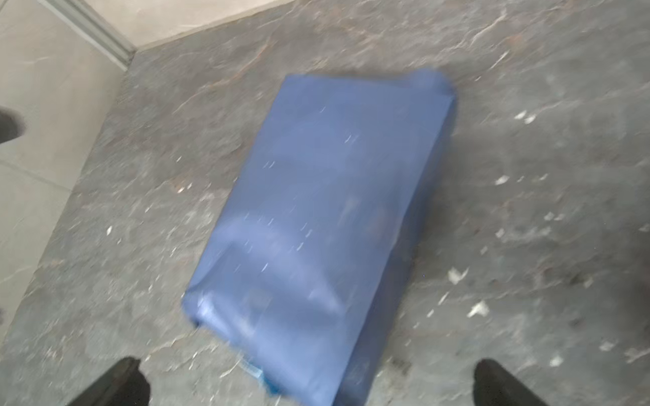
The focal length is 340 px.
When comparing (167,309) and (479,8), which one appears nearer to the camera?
(479,8)

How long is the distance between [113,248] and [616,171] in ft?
1.704

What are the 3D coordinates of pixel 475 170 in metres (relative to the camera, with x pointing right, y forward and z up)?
(0.118, 0.270, 0.025)

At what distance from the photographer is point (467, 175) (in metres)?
0.271

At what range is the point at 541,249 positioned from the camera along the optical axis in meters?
0.233

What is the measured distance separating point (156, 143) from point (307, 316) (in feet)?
1.296

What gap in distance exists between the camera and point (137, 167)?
48.1cm

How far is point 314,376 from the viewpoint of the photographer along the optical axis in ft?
0.605

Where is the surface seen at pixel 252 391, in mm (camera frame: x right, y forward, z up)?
(-61, 285, -143)

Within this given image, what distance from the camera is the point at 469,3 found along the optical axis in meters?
0.328

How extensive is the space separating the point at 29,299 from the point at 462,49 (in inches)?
25.02

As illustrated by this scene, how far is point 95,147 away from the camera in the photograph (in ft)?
1.826

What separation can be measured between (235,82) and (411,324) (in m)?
0.360

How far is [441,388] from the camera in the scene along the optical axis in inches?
9.09

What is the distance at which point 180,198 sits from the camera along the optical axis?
413 millimetres

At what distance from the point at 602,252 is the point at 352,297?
0.161 meters

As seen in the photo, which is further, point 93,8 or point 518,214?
point 93,8

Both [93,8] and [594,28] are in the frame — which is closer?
[594,28]

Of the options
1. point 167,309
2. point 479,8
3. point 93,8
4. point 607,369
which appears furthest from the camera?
point 93,8

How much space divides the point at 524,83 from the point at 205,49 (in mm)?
447

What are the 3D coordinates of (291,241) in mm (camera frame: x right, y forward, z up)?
(-22, 222, -23)

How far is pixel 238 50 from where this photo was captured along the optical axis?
47.3 centimetres

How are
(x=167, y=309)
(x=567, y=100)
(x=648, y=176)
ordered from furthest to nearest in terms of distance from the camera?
(x=167, y=309)
(x=567, y=100)
(x=648, y=176)
